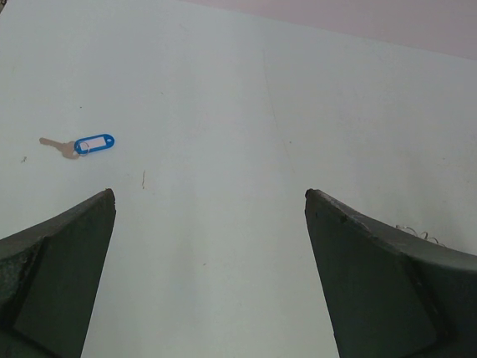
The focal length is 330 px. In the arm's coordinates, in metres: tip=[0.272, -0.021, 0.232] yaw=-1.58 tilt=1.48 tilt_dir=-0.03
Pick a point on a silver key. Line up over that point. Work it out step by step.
Silver key: pixel (68, 150)
Where the gripper would land: (166, 298)
Offset right in the picture ≈ -0.132 m
Offset up in the picture ≈ 0.165 m
Picture right, in the arm's axes = (cos(yaw), sin(yaw)) = (cos(-1.58), sin(-1.58)) = (-0.009, -1.000)
Picture up, in the arm's axes = (-sin(yaw), cos(yaw)) = (1.000, -0.009)
Move = offset right · picture right + offset up · picture up = -0.132 · (-0.009, -1.000) + 0.165 · (1.000, -0.009) = (0.166, 0.131) m
New position = tip + move = (0.272, -0.021) + (0.166, 0.131) = (0.438, 0.110) m
Distance to move = √(0.166² + 0.131²) = 0.211 m
Lined up before moving (within 0.02 m)? 0.211 ≥ 0.02, so no
